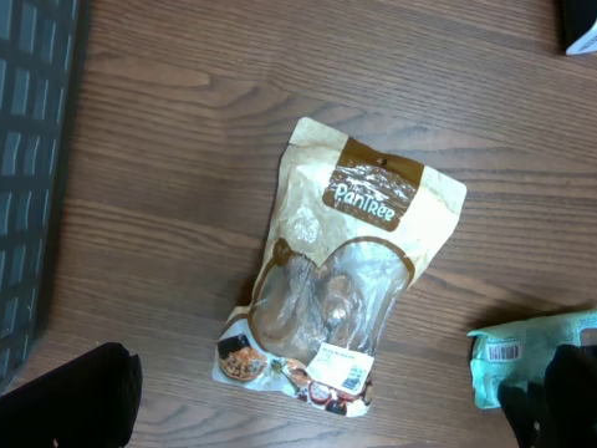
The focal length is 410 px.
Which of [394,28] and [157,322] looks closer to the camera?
[394,28]

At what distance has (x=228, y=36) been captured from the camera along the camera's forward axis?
0.335 m

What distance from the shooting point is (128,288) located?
356mm

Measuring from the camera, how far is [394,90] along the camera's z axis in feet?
1.112

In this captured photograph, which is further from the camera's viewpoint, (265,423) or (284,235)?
(265,423)

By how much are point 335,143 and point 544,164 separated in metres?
0.190

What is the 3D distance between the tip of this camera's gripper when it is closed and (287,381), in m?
0.258

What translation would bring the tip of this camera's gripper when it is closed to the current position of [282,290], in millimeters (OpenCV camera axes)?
(-18, 18, 226)

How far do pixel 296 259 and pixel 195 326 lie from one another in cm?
11.4

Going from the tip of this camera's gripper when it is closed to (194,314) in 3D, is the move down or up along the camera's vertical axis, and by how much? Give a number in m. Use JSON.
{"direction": "down", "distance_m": 0.044}

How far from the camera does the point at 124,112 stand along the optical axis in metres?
0.342

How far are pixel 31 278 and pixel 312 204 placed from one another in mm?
213

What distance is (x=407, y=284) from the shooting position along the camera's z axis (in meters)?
0.340

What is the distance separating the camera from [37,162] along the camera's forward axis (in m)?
0.281

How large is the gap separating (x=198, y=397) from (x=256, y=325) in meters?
0.101

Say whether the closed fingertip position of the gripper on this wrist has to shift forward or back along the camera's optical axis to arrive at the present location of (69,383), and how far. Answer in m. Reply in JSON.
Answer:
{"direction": "back", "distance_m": 0.019}

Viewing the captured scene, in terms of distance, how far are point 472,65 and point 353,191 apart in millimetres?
152

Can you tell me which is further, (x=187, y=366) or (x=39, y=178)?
(x=187, y=366)

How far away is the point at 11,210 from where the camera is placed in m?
0.261

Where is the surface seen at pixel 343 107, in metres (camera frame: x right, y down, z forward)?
(0.039, -0.099, 0.340)

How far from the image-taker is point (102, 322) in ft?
1.179

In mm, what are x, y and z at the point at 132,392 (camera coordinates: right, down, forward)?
(-39, 40, 97)

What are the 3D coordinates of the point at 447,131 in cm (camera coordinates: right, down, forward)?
(13.0, -8.1, 34.2)

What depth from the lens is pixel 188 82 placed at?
0.339 m

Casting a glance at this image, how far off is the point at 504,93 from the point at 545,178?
8.5 cm
